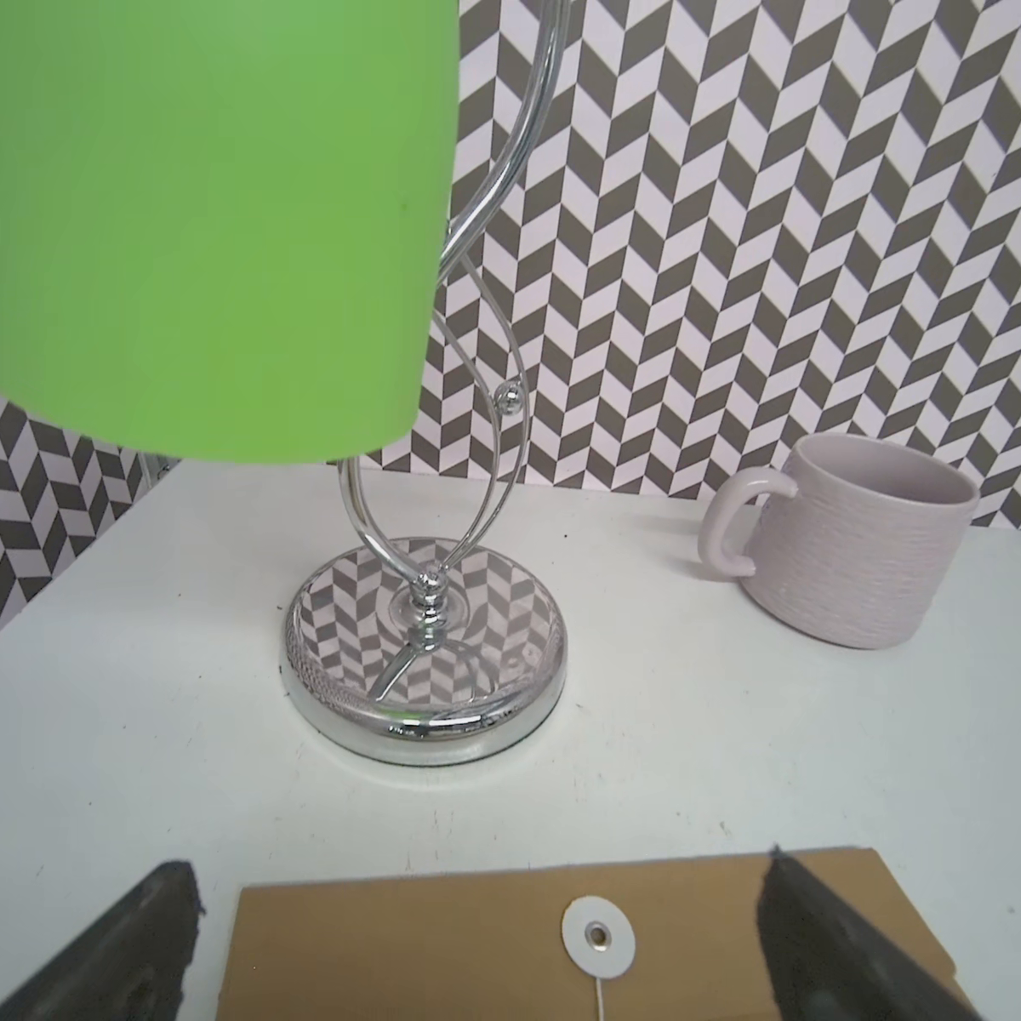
- Is the sign of range_to(the pale mug seen at x=866, y=512) minus range_to(the white disc seen at x=599, y=938) positive or negative?
- Positive.
- If someone claimed the pale mug seen at x=866, y=512 is larger than the white disc seen at x=599, y=938, would they be in error?
- No.
- When the pale mug seen at x=866, y=512 is pulled away from the white disc seen at x=599, y=938, which side of the pale mug seen at x=866, y=512 goes last, right or left?
- Left.
- Using a camera frame where z increases straight out from the lens, is the z value of the white disc seen at x=599, y=938 smaller than that of the pale mug seen at x=866, y=512?
- Yes.
- Seen from the camera, which direction should I sweep my arm to get from the white disc seen at x=599, y=938 over to the pale mug seen at x=866, y=512: right or left?
- Right.
